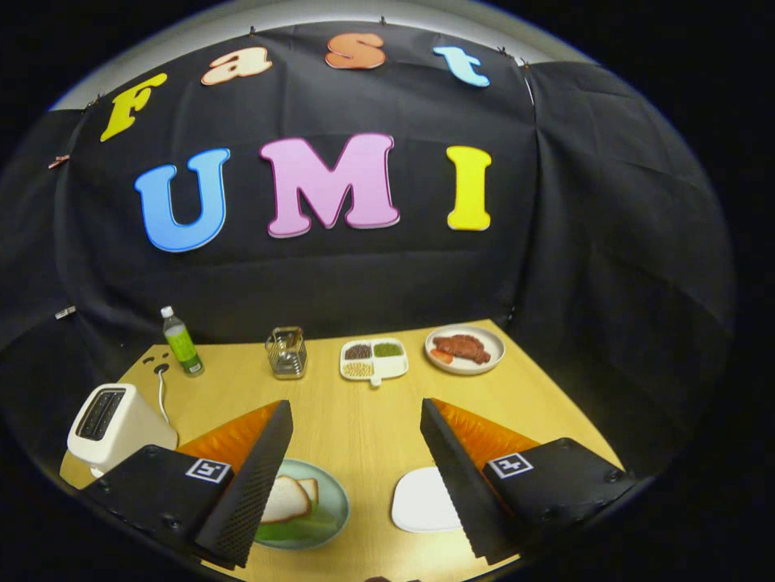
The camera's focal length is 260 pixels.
Question: Out of the green bottle and the pale green plate, which is closer in?
Answer: The pale green plate

Question: Before I pick it up, is the metal holder wider than 4.7 inches? (yes/no)
Answer: No

Question: How far away does the wooden table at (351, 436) sit from the point where this was shot (inches)?
Answer: 16.3 inches

Question: Calculate the distance from the green bottle at (182, 343) to the metal holder at (286, 353). In inches, please.
Answer: 11.1 inches

